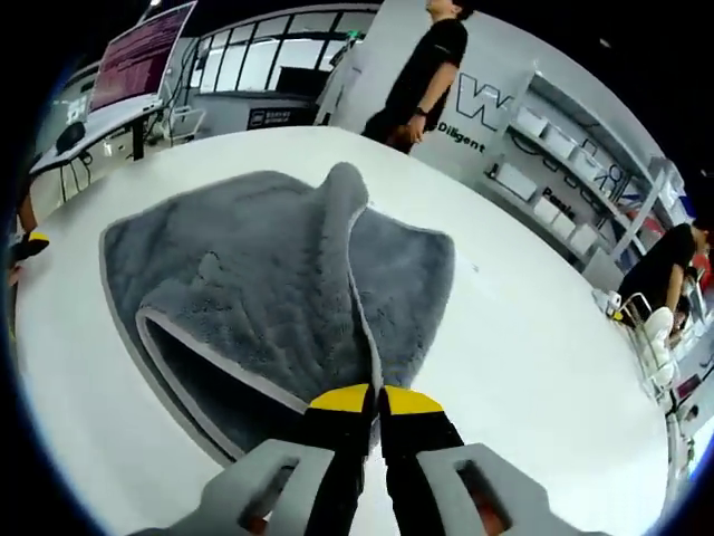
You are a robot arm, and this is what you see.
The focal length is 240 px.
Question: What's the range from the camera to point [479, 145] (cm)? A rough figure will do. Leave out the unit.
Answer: 195

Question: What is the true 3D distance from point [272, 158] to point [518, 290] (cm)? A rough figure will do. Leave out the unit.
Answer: 55

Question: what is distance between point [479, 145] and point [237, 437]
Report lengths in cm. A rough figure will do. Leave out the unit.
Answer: 263

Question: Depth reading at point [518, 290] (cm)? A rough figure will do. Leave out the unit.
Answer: 36

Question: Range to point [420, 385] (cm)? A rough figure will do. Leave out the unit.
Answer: 18

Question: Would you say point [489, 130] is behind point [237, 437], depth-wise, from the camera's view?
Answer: yes

